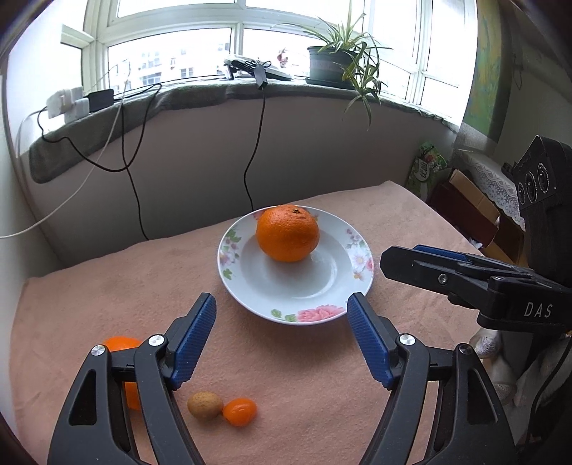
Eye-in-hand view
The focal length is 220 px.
Question: Checking: how far is the flowered plate at (250, 304) from my camera right now? I need it in inches.
Answer: 7.8 inches

Question: Verify: the small kumquat at (239, 412) has smaller depth from the camera than the pink blanket at (304, 393). Yes or no?
Answer: Yes

Question: Could you estimate how far the big orange at (287, 233) is from the camera? I need it in inches.
Answer: 9.4 inches

Question: Say the depth of the spot at (386, 333). I need it in inches.
Answer: 3.0 inches

Question: Distance, the small kumquat at (239, 412) to the big orange at (287, 233)? I need it in inches.
Answer: 7.2 inches

Question: between the spot at (393, 365) and the spot at (121, 252) which is further from camera
Answer: The spot at (121, 252)

Question: What is the depth value of the spot at (406, 310)? I need it in inches.
Answer: 9.0 inches

